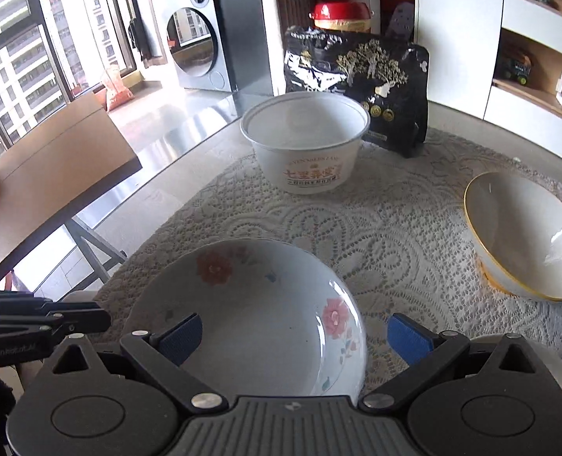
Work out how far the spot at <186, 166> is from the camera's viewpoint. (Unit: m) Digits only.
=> 1.202
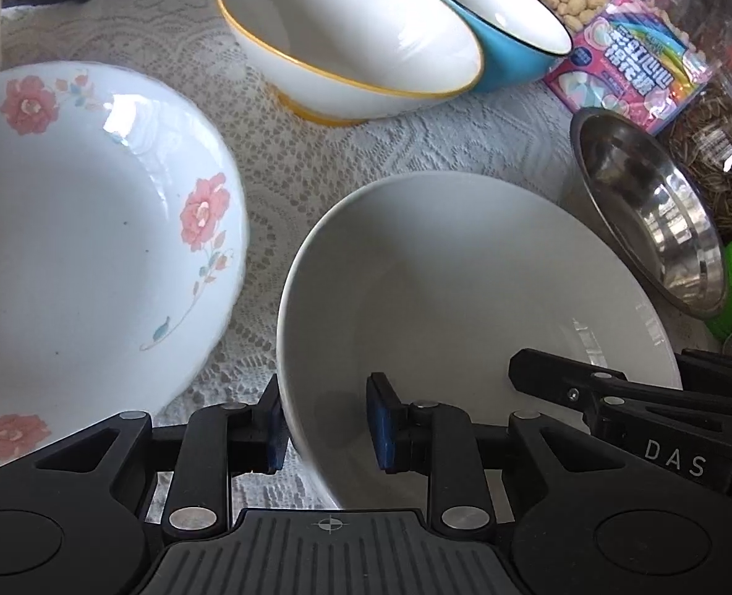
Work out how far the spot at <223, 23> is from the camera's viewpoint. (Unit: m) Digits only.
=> 0.278
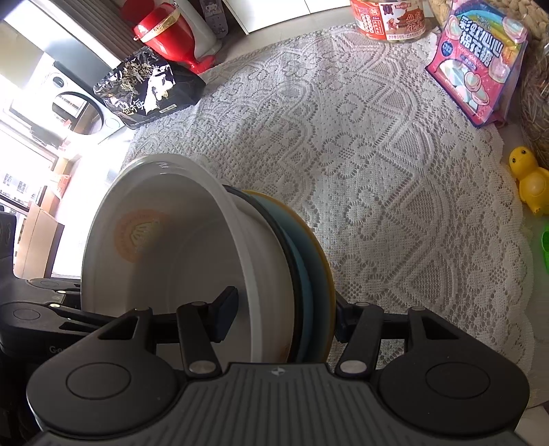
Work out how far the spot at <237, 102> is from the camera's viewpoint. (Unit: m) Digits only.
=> 0.375
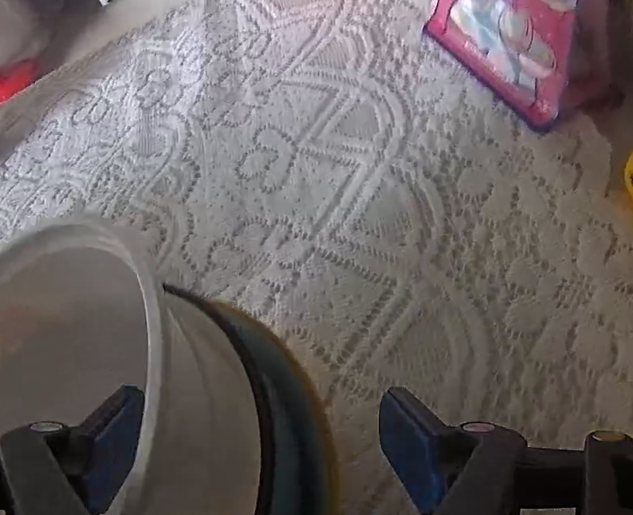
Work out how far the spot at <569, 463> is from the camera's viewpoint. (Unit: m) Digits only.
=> 0.083
